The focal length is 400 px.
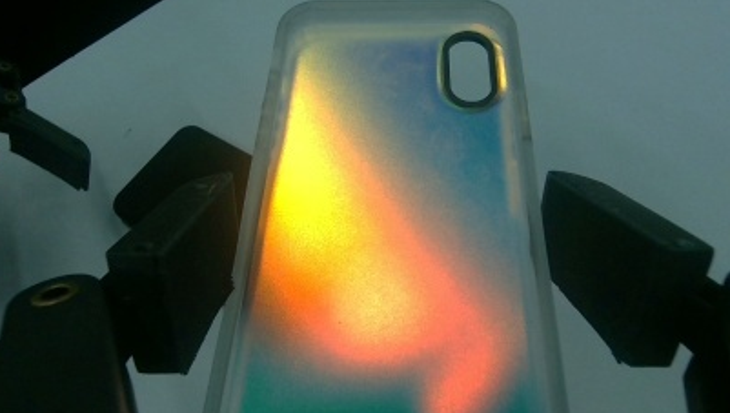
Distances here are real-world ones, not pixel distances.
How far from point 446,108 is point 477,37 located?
0.02 meters

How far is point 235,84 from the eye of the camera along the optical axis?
11.74 inches

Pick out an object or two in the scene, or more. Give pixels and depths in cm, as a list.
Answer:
- iridescent phone case [385, 259]: 8.9 cm

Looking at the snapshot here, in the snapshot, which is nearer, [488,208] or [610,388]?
[488,208]

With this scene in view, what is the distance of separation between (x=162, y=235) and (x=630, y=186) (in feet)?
0.67

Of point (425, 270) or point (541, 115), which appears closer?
point (425, 270)

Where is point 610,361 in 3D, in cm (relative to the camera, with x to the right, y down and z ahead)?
(9.7, 6.1, 15.7)

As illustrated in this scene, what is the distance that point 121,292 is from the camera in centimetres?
6.5

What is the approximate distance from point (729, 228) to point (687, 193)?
0.82 inches

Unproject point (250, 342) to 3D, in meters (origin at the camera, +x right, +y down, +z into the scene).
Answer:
(-0.025, 0.030, 0.086)

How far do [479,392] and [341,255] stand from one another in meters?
0.04

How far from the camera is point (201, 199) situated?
0.08m

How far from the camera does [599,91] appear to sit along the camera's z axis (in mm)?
221

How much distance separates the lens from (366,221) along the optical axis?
0.09 m

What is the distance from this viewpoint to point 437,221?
9.1cm

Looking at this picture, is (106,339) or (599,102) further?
(599,102)

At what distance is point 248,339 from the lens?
0.09 metres

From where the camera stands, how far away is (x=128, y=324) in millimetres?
67
